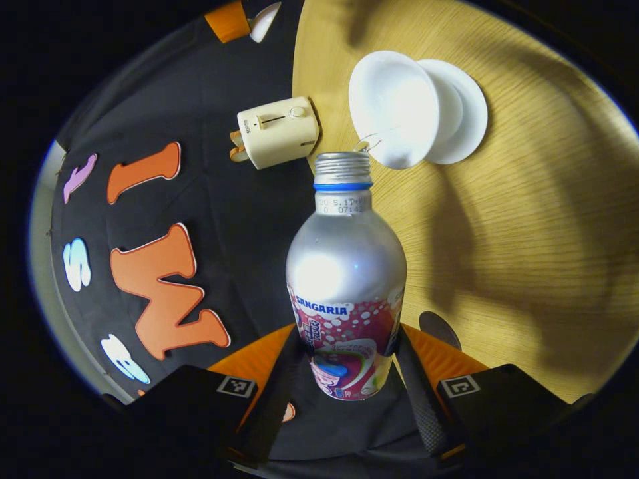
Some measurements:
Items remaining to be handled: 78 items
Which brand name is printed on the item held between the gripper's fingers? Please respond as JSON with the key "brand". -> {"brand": "SANGARIA"}
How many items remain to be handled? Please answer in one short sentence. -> There are 78 items remaining to be handled.
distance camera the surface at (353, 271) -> The depth of the surface at (353, 271) is 8.4 cm.
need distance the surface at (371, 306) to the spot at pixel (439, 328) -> The actual distance between the surface at (371, 306) and the spot at pixel (439, 328) is close to 20.0 cm.
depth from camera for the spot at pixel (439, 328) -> Looking through the camera, the spot at pixel (439, 328) is about 21.3 cm away.
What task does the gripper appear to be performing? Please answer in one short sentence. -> The gripper appears to be grasping and handling a metallic bottle.
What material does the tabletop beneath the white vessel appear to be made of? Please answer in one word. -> Wood
